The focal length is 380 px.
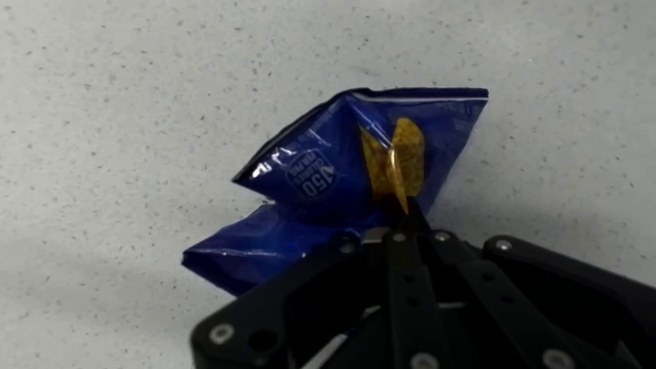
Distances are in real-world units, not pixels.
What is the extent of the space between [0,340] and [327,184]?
0.255 m

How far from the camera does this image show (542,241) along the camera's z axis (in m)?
0.230

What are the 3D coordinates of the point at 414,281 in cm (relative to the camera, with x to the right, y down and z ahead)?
(2.2, 2.5, 9.7)

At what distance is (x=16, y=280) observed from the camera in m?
0.233

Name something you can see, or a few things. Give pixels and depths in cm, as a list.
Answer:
- packet (328, 173): 14.3 cm

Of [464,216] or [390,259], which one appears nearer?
[390,259]

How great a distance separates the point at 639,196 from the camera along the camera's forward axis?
222 mm

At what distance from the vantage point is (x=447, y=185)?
222 mm

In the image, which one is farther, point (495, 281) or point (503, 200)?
point (503, 200)

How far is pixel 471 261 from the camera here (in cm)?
10.8

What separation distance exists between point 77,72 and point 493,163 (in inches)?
9.27

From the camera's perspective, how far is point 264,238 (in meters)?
0.148

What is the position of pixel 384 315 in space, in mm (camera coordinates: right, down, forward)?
(13, 32, 93)

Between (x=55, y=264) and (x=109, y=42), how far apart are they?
138mm

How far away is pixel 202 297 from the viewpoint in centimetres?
23.8

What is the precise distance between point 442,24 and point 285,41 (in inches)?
3.28

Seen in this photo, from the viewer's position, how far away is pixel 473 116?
0.154m
